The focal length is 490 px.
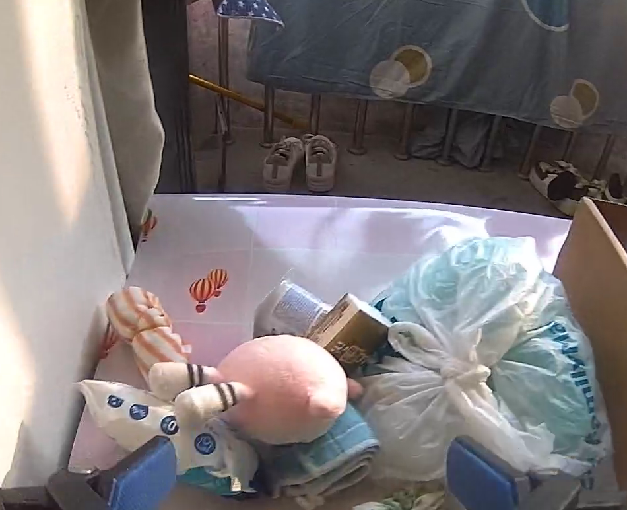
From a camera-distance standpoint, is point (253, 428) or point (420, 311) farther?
point (420, 311)

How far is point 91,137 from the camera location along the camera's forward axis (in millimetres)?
402

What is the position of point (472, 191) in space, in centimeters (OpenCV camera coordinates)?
(50.5, -21.2, 152.1)

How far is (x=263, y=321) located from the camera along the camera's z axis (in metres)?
0.430

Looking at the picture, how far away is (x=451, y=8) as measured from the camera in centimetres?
126.4

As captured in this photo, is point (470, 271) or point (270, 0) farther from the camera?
point (270, 0)

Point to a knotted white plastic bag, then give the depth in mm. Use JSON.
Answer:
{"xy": [429, 399], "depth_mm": 332}

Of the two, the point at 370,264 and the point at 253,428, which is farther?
the point at 370,264

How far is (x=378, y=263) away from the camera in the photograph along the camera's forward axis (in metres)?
0.546

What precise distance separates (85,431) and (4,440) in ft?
0.333

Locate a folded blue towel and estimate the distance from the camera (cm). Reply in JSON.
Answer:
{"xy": [326, 452], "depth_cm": 32.5}

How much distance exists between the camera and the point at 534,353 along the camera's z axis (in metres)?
0.338

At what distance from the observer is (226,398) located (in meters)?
0.282

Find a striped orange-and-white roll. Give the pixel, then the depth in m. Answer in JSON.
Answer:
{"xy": [149, 333], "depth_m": 0.407}

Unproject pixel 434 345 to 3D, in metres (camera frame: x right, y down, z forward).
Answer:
(0.093, 0.068, 0.365)

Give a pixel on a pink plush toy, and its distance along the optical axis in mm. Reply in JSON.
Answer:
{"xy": [283, 383], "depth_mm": 296}

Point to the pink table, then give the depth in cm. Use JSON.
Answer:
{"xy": [307, 234], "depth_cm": 58.1}

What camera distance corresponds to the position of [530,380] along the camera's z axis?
0.323m

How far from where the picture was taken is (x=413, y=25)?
1.308 m

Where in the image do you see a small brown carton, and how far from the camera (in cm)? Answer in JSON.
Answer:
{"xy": [349, 327], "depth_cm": 38.1}

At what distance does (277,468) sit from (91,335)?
0.725 ft

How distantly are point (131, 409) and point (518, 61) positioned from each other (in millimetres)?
1456

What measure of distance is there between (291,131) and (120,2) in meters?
1.237
